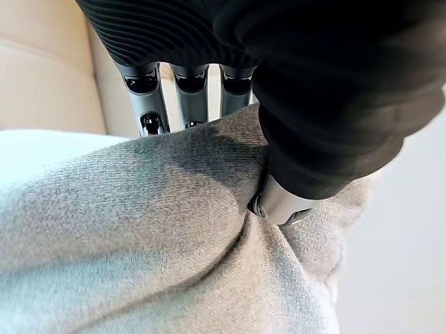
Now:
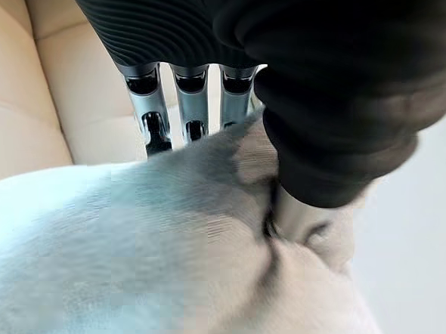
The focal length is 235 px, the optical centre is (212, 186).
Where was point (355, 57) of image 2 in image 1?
on the gripper
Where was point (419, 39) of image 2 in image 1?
on the gripper
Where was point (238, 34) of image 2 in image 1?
on the gripper
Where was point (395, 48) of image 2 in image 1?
on the gripper
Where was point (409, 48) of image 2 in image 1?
on the gripper
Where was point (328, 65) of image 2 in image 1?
on the gripper
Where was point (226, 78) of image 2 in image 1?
on the gripper
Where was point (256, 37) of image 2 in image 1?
on the gripper
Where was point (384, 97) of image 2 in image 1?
on the gripper
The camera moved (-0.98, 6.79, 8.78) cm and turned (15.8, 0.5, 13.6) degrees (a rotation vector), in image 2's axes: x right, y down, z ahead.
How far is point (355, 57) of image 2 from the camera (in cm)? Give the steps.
In image 1: it moves with the camera, so can't triangulate
Depth by eye ≈ 4.1 cm
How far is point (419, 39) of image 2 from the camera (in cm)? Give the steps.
In image 1: it moves with the camera, so can't triangulate
Depth by eye ≈ 3.8 cm
